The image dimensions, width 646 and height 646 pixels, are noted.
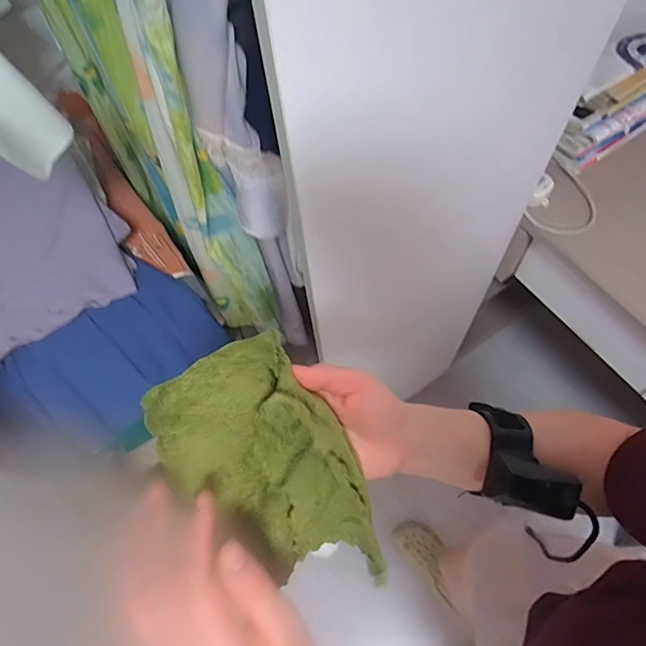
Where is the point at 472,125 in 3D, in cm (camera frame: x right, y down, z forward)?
(25.9, -34.1, 81.7)

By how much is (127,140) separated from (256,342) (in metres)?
0.567

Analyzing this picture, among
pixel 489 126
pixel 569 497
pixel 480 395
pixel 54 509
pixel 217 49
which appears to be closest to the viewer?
pixel 569 497

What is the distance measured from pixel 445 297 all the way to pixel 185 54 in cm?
85.7

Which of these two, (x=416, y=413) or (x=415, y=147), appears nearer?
(x=416, y=413)

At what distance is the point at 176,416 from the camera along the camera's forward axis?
276 millimetres

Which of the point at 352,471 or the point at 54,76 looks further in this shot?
the point at 54,76

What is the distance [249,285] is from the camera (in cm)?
68.7

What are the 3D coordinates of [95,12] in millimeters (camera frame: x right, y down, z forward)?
(-228, -311, 472)

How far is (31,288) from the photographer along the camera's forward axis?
573 millimetres

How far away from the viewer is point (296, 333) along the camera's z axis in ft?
3.051

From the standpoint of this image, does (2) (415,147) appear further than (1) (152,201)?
Yes

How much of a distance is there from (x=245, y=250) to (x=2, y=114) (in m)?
0.315

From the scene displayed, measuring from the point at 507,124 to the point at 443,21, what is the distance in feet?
0.707

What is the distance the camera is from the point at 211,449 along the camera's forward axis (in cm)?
28.2

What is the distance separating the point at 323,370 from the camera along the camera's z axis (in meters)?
0.326

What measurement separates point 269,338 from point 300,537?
0.127 m

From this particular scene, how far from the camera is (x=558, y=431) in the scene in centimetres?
38.5

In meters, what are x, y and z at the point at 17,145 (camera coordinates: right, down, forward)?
(-0.256, -0.149, 0.395)

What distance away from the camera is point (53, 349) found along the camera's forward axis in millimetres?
577

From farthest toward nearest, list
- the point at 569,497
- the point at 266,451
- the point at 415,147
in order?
the point at 415,147
the point at 569,497
the point at 266,451

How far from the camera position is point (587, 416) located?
0.388m

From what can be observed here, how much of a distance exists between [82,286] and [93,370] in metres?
0.106
